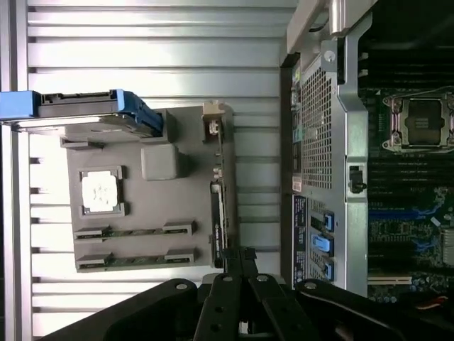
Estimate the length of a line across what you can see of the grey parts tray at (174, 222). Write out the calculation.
Actual size ≈ 21.4 cm
Edges: (70, 193), (234, 185)
Size in the image = sqrt((234 - 70)^2 + (193 - 185)^2) = 164 px
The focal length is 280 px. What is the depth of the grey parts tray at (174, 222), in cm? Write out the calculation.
Distance = focal length * actual size / size in the image = 280 * 21.4 / 164 = 36.5 cm
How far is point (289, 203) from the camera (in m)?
0.357
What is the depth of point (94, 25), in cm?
36.8
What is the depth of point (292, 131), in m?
0.355
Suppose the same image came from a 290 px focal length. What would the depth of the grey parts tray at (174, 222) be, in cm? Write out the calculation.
Distance = focal length * actual size / size in the image = 290 * 21.4 / 164 = 37.8 cm
